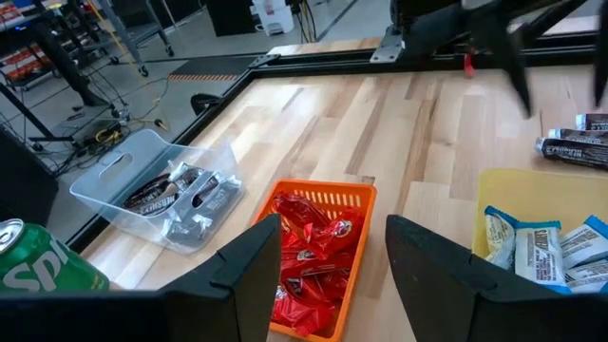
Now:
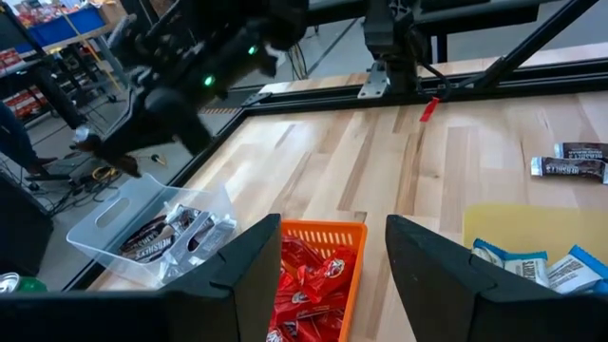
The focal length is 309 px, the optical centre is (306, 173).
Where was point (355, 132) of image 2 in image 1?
[366, 97]
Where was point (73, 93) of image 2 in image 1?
[75, 53]
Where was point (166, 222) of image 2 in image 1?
[170, 180]
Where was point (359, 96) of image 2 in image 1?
[371, 60]
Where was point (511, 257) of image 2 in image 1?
[523, 226]
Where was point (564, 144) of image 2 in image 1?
[587, 116]
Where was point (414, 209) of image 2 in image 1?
[424, 176]
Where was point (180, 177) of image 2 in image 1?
[184, 137]
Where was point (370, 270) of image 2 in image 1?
[376, 233]
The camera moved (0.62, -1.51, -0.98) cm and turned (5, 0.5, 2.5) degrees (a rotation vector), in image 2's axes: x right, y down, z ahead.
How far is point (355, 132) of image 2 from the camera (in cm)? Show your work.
Same point in image 1: (366, 97)
Lens distortion: small
Corrected for the turn = (366, 97) rotated by (-5, -0.5, -2.5) degrees = (359, 123)
Parallax in y = 123 − 132 = -9 px, too small to triangulate
Depth ≈ 56.2 cm
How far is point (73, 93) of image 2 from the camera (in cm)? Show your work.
Same point in image 1: (75, 53)
Lens distortion: small
Corrected for the turn = (75, 53) rotated by (-5, -0.5, -2.5) degrees = (73, 92)
Parallax in y = 92 − 93 = -1 px, too small to triangulate
Depth ≈ 371.8 cm
